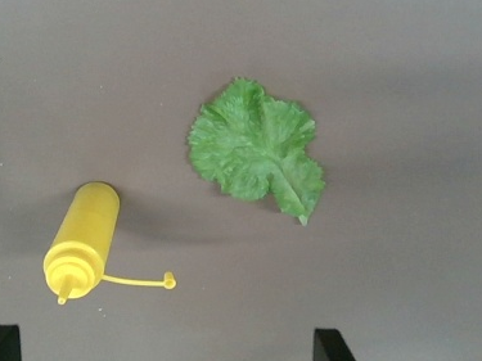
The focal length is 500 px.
Suppose the camera faces due south. Is the yellow squeeze bottle @ <77, 253> on the east or west side of the leaf? Answer: east
If a caption for this image read 'the yellow squeeze bottle @ <77, 253> is on the right, the leaf is on the left', would the caption contain an error? Answer: yes
